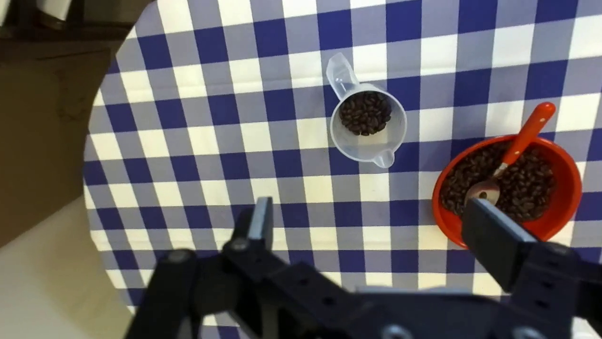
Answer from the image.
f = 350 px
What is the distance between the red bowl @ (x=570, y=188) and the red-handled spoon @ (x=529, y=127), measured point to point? About 11.1 cm.
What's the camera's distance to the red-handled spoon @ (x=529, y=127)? Its depth is about 36.0 cm.
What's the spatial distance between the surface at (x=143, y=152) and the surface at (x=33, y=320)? About 72.2 cm, straight-line.
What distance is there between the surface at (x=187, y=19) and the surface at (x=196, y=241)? Somewhere around 35.3 cm.
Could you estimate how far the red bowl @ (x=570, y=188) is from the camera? Its depth is about 40.5 cm.
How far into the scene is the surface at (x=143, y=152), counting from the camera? Around 54.6 cm.
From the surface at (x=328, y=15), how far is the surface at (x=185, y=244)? Estimated: 43.4 cm.
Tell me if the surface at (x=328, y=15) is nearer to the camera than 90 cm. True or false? true
